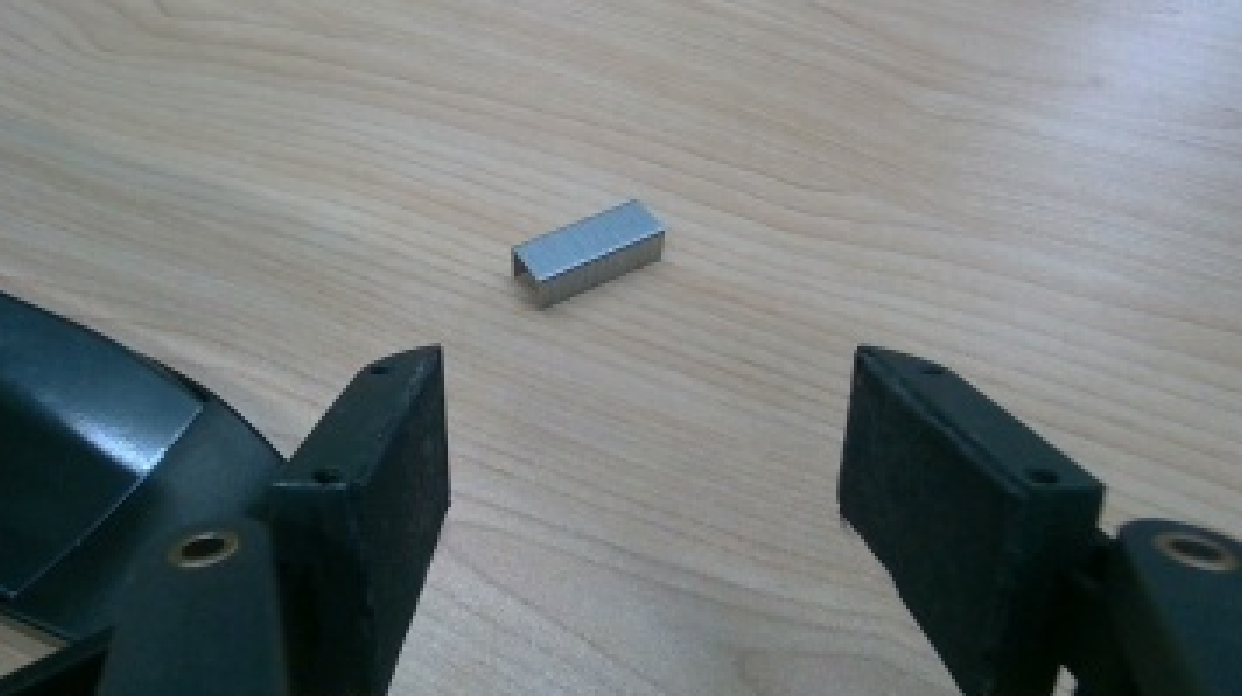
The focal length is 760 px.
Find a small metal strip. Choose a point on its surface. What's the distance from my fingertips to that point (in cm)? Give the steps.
Where the fingertips would meet: pixel (643, 397), depth ≈ 11.2 cm
Small metal strip: pixel (614, 243), depth ≈ 17.9 cm
Ahead = object depth - fingertip depth = 17.9 - 11.2 = 6.7 cm
Right of the fingertips ≈ -0.2 cm
Down from the fingertips ≈ -3.2 cm
Straight-line distance = √(ahead² + right² + down²) = √(6.7² + (-0.2)² + (-3.2)²) = 7.4 cm
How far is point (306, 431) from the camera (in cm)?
15.6
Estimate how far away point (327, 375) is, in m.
0.164
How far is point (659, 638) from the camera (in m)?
0.133
